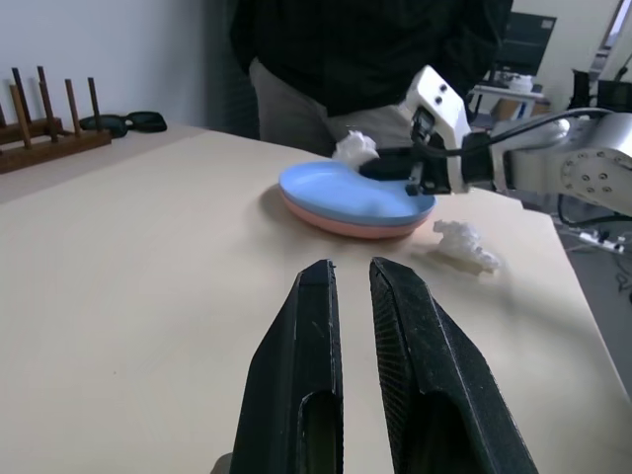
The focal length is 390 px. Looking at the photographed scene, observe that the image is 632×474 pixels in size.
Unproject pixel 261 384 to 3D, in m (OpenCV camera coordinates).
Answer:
(-0.009, 0.024, 0.062)

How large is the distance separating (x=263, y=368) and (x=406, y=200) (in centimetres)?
47.8

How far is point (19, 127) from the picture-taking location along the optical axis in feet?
1.876

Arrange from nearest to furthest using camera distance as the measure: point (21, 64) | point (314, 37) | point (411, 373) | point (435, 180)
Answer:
1. point (411, 373)
2. point (435, 180)
3. point (21, 64)
4. point (314, 37)

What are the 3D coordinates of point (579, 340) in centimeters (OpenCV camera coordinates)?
(22.6, 8.8, 33.1)

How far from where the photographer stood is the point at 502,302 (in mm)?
365

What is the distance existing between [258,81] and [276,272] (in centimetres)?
63.8

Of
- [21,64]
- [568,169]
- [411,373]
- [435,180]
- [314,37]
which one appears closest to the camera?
[411,373]

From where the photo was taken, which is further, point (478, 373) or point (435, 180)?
point (435, 180)

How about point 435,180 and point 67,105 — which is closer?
point 435,180

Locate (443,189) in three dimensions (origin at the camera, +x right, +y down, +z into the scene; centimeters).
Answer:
(13.0, -5.0, 39.8)

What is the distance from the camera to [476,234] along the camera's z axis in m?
0.417

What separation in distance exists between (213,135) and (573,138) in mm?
630

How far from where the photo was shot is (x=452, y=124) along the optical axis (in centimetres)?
36.1

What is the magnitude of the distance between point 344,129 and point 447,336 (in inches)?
32.12

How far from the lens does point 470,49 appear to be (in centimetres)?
75.3

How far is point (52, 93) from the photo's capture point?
2.109 feet

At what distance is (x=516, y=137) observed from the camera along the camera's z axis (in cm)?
34.7

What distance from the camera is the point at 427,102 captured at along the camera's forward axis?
348mm

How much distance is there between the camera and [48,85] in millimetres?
631

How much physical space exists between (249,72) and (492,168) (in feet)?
2.210

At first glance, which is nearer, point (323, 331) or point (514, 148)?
point (323, 331)

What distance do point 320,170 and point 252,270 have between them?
256mm
